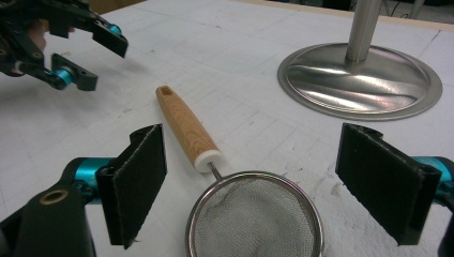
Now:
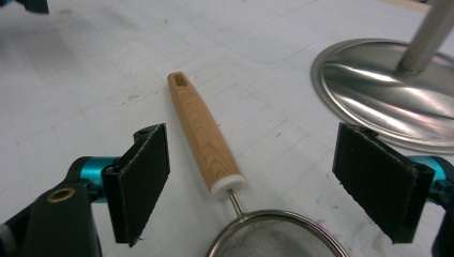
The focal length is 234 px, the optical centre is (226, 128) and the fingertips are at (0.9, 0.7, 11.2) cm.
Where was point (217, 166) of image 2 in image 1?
[197, 145]
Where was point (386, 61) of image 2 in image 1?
[335, 57]
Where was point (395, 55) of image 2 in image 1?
[342, 51]
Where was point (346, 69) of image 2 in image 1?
[304, 68]
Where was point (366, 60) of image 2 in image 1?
[319, 58]
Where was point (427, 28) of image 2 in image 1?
[357, 26]
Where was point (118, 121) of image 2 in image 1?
[115, 130]
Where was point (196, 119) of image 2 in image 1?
[180, 115]
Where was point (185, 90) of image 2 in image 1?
[171, 97]
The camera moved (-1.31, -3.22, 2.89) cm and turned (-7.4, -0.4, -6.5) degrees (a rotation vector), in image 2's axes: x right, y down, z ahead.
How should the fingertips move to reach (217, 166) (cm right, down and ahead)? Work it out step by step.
In image 1: (197, 145)
Lens distortion: small
Corrected for the turn = (197, 145) rotated by (7.4, 0.4, 6.5) degrees = (199, 111)
Shift in y = 111 − 166 = -55 px
Pixels from centre = 111 − 128 = -17 px
Depth = (focal length × move down − pixels from centre × move ahead) / shift = (234 × (-3.22) − (-17) × 2.89) / (-55) = (-753.48 − (-49.13)) / (-55) = -704.35 / (-55) = 12.8 cm
Right of the camera = (x − centre x) × depth / focal length = (217 − 226) × 12.8 / 234 = -0.5 cm
Down from the camera = (y − centre y) × depth / focal length = (166 − 128) × 12.8 / 234 = 2.1 cm
Offset = (right, down, depth) − fingertips = (-0.5, 2.1, 12.8) − (0.9, 0.7, 11.2) = (-1.4, 1.4, 1.6) cm
Between the fingers? no
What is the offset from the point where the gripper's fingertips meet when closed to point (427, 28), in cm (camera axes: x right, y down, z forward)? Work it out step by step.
In image 1: (357, 26)
Lens distortion: small
Corrected for the turn = (357, 26) rotated by (7.4, 0.4, 6.5) degrees = (381, 4)
Shift in x = 381 − 427 = -46 px
Pixels from centre = 381 − 226 = 155 px
Depth = (focal length × move right − pixels from centre × move ahead) / shift = (234 × (-1.31) − 155 × 2.89) / (-46) = (-306.54 − 447.95) / (-46) = -754.49 / (-46) = 16.4 cm
Right of the camera ≈ 14.3 cm
Down from the camera ≈ -7.1 cm
Offset = (right, down, depth) − fingertips = (14.3, -7.1, 16.4) − (0.9, 0.7, 11.2) = (13.4, -7.8, 5.2) cm
Between the fingers? no
